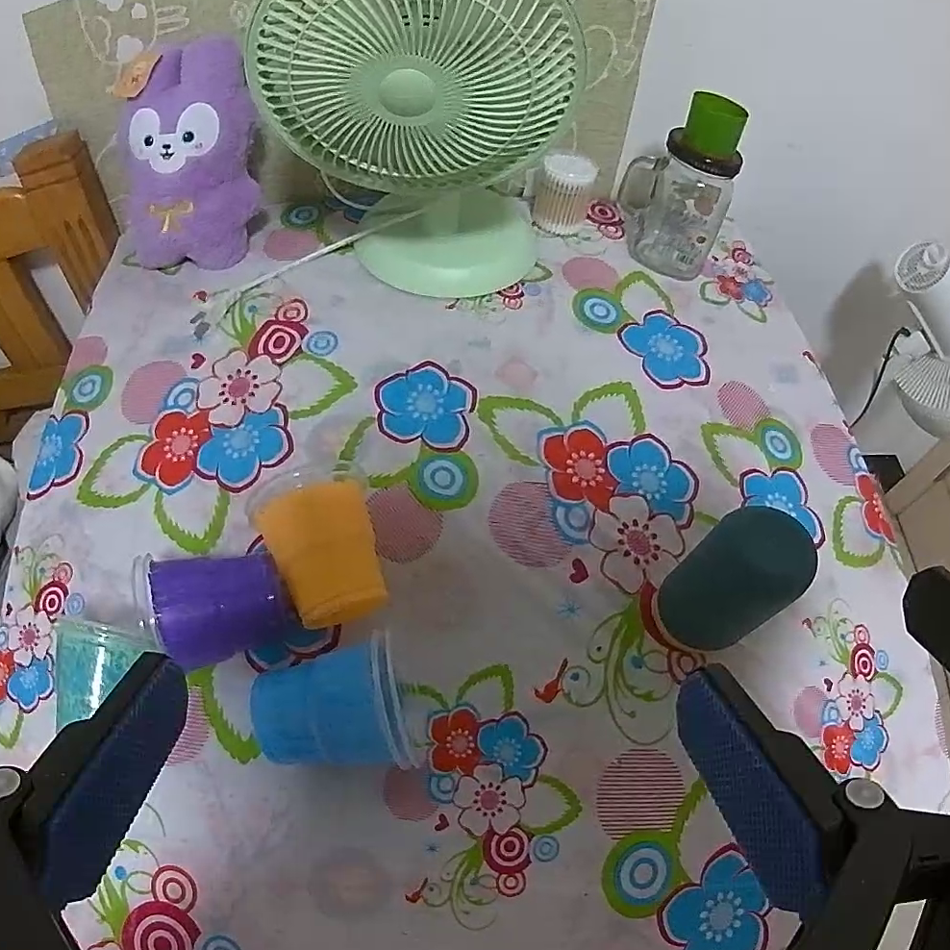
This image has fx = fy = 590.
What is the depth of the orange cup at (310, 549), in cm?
34.0
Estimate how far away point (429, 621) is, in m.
0.363
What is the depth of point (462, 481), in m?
0.413
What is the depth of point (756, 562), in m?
0.267
